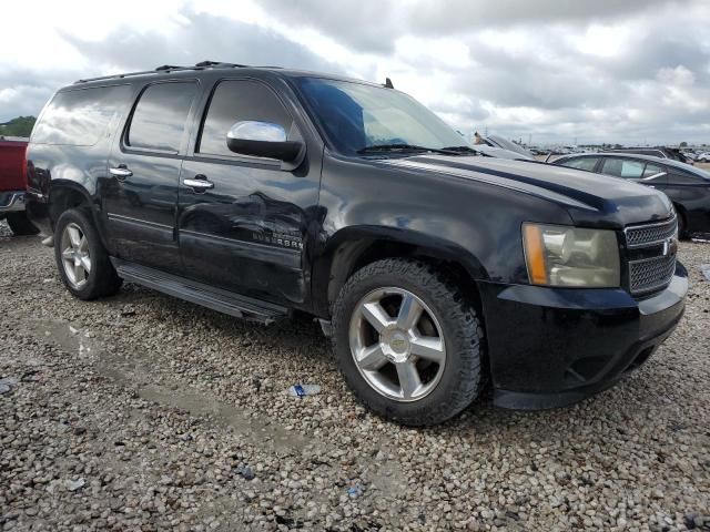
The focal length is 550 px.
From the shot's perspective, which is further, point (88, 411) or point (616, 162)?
point (616, 162)

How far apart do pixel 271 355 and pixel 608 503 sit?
7.14 ft

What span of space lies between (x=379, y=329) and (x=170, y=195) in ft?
5.93

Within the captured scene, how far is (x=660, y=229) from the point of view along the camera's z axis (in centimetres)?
265

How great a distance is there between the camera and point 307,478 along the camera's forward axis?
235 cm

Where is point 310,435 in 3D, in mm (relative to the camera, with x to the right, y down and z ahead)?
(-222, 836, 2703)

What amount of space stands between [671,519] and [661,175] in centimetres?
836

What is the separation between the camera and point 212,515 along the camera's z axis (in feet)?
6.84

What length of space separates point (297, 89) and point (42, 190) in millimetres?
2971

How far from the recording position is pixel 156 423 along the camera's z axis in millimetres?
2727

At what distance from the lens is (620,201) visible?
8.18ft

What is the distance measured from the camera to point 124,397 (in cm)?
300

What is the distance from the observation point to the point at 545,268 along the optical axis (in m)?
2.29

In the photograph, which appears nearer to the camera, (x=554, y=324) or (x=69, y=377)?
(x=554, y=324)

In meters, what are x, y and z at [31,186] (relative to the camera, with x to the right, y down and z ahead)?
(-2.97, -0.73, 5.03)

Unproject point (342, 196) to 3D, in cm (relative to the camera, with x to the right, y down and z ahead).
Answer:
(-7, -35, 280)

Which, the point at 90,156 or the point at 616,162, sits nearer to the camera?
the point at 90,156

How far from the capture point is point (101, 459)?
7.87 ft

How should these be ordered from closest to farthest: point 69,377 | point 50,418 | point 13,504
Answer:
point 13,504
point 50,418
point 69,377

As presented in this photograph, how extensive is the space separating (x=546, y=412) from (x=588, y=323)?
0.89 metres

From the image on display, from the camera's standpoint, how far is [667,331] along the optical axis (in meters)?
2.58

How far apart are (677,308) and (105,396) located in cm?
298

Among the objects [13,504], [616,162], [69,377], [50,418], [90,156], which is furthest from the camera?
[616,162]
